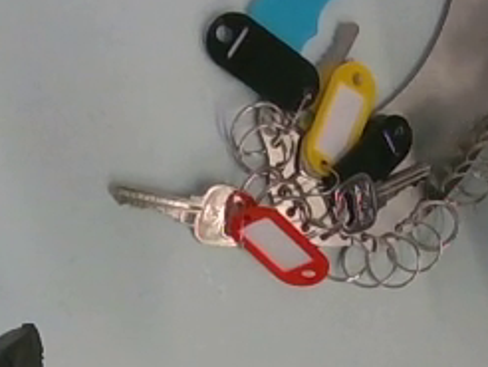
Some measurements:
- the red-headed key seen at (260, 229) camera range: 30.4 cm
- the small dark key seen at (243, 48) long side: 4.9 cm
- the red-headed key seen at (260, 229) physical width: 2.0 cm
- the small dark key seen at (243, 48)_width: 2.2 cm
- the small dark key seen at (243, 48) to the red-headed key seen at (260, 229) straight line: 6.9 cm
